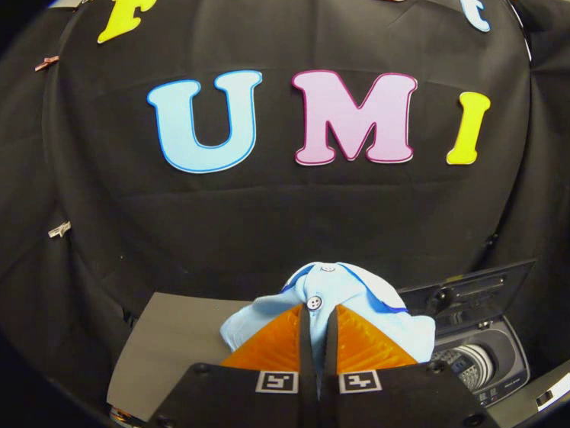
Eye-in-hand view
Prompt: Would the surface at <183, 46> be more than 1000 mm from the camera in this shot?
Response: No.

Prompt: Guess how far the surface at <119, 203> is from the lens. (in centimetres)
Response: Roughly 73.1 cm.

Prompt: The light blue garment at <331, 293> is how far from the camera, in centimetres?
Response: Roughly 14.3 cm.

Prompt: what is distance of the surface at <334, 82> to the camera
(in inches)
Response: Roughly 22.7 in.

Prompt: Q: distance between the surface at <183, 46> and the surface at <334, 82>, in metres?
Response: Roughly 0.453 m.

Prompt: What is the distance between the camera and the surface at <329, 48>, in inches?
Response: Roughly 20.6 in.

